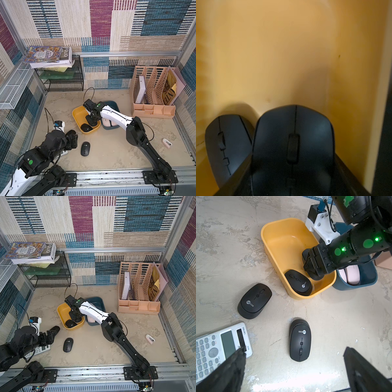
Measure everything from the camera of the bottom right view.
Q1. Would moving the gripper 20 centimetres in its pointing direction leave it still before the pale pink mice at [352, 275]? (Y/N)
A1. Y

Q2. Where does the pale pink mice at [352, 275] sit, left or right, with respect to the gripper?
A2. right

